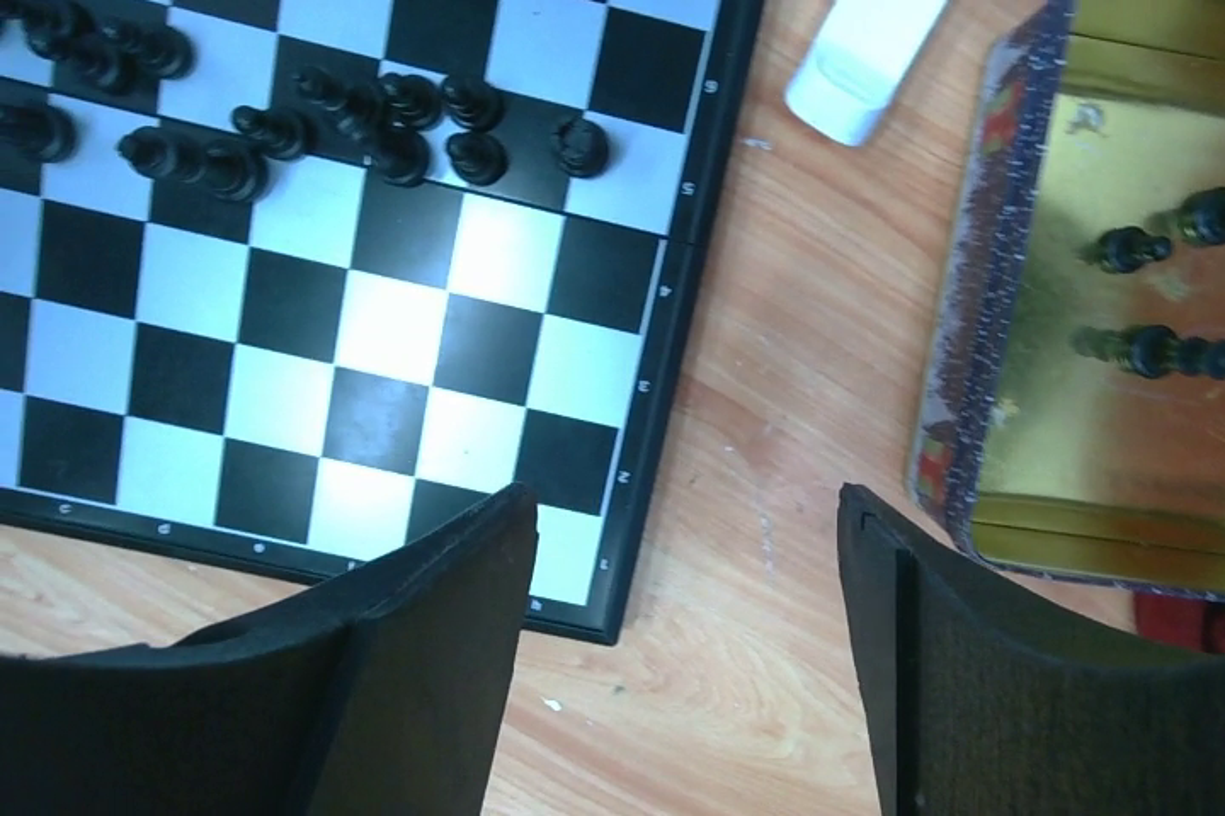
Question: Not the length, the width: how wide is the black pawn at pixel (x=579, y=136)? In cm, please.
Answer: 1.7 cm

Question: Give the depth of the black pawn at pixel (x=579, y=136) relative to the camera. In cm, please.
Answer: 22.2 cm

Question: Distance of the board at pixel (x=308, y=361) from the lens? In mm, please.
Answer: 235 mm

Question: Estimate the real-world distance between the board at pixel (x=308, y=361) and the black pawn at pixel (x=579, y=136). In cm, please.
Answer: 11.3 cm

